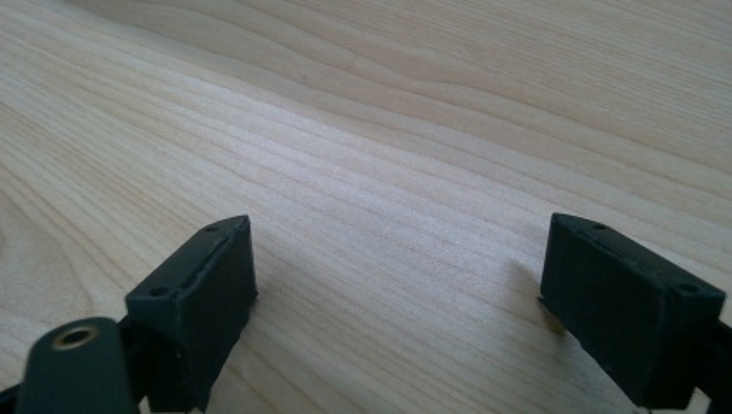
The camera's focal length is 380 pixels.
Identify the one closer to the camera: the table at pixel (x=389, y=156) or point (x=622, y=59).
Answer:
The closer one is the table at pixel (x=389, y=156).
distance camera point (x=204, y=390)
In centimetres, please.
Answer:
Close to 6.4cm.
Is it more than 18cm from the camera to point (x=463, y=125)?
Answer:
No
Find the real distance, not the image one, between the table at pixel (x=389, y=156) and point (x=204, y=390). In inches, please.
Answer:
3.4in
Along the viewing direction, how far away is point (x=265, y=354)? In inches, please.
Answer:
Maybe 3.7in.
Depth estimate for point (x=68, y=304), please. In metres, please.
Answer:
About 0.101m.
